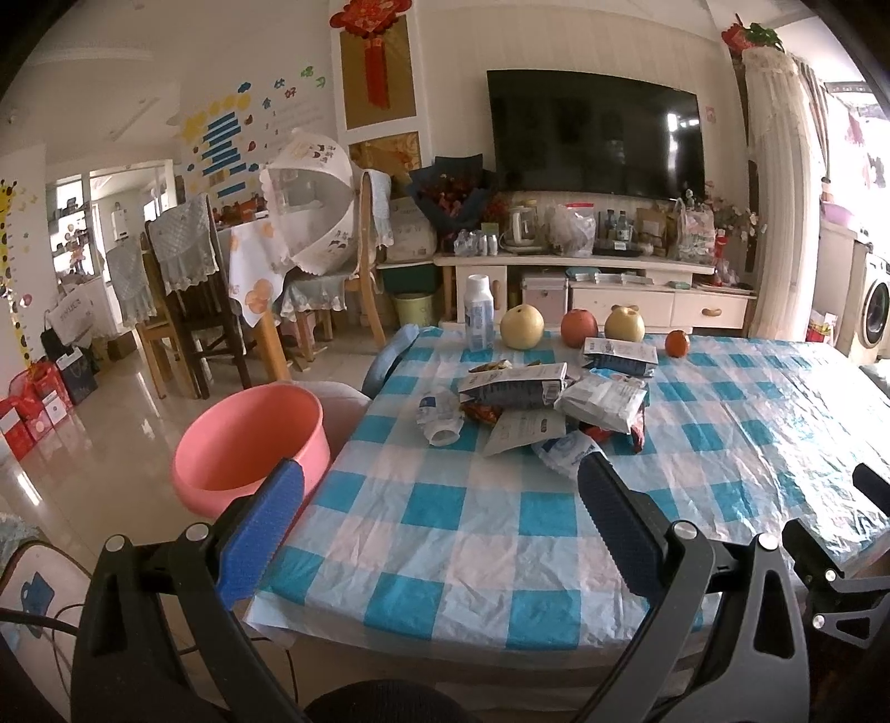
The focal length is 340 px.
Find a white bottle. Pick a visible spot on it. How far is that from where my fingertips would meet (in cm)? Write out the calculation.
Where the fingertips would meet: at (439, 452), depth ≈ 13.1 cm
White bottle: at (478, 311), depth ≈ 58.5 cm
Forward = object depth - fingertip depth = 58.5 - 13.1 = 45.4 cm
Right of the fingertips ≈ 6.8 cm
Down from the fingertips ≈ -12.5 cm
Total distance = √(forward² + right² + down²) = √(45.4² + 6.8² + (-12.5)²) = 47.6 cm
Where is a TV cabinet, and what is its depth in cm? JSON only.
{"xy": [584, 284], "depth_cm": 146.3}
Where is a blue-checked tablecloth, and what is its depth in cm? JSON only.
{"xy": [445, 534], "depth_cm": 27.9}
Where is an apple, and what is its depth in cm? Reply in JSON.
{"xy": [579, 327], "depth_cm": 57.4}
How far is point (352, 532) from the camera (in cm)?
28.7
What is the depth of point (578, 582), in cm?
21.6
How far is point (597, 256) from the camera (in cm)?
143.1
